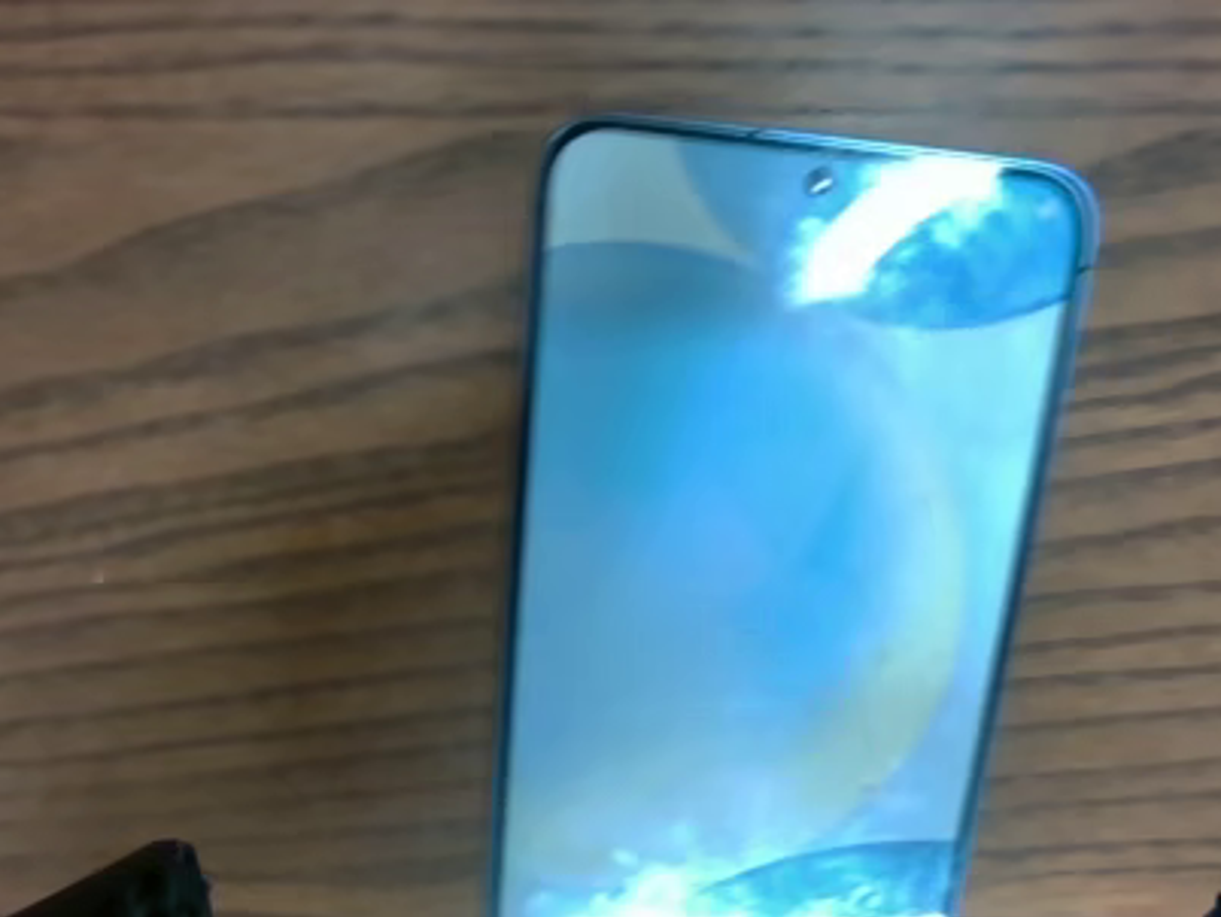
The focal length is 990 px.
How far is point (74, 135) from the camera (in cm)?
13.7
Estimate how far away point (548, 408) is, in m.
0.139
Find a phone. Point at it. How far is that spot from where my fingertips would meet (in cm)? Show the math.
Where the fingertips would meet: pixel (679, 897), depth ≈ 9.5 cm
Phone: pixel (812, 289), depth ≈ 13.4 cm
Forward = object depth - fingertip depth = 13.4 - 9.5 = 3.9 cm
Right of the fingertips ≈ 1.8 cm
Down from the fingertips ≈ -6.9 cm
Distance = √(forward² + right² + down²) = √(3.9² + 1.8² + (-6.9)²) = 8.1 cm
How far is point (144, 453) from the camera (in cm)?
14.8
